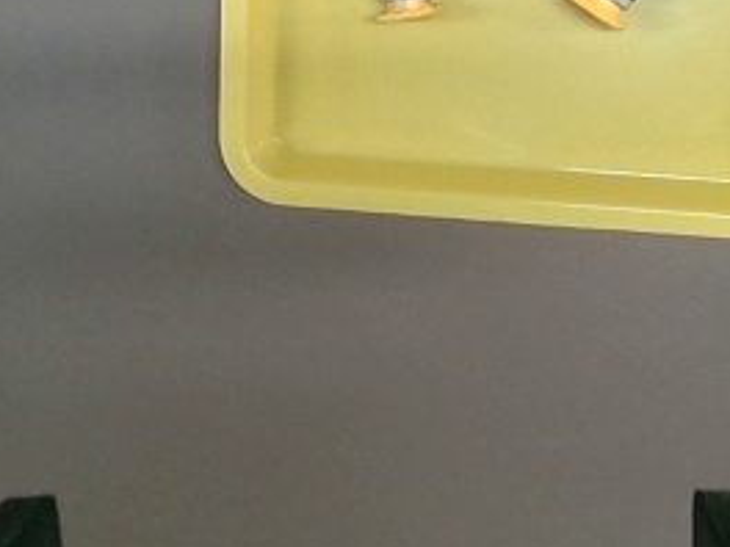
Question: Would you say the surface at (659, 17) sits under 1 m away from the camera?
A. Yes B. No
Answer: A

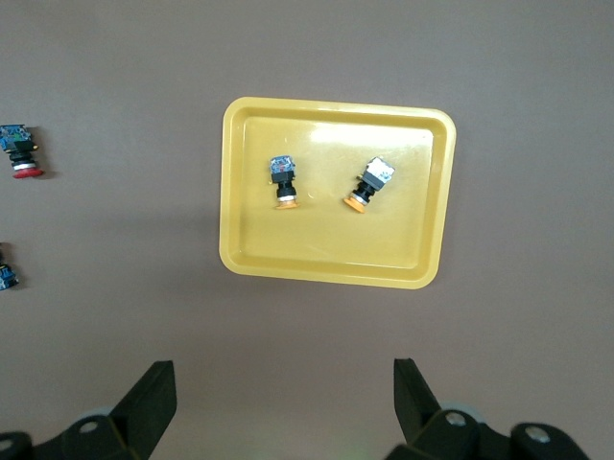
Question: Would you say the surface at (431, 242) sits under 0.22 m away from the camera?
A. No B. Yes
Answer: A

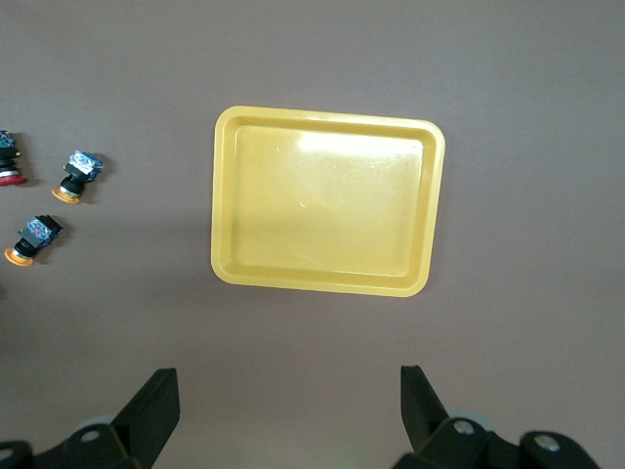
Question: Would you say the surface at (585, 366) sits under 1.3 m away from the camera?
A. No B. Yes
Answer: B

